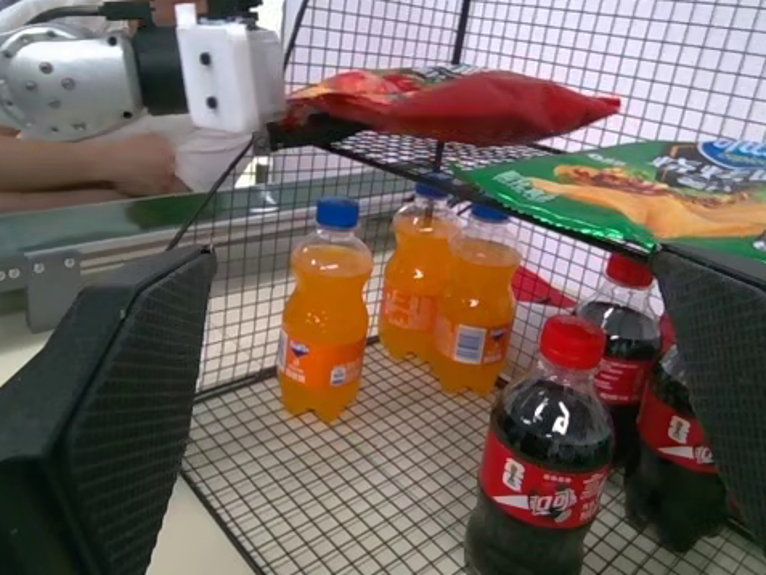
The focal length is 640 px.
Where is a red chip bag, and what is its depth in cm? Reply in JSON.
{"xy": [471, 105], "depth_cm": 35.9}
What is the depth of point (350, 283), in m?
0.417
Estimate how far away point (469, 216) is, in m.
0.467
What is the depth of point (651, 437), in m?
0.359
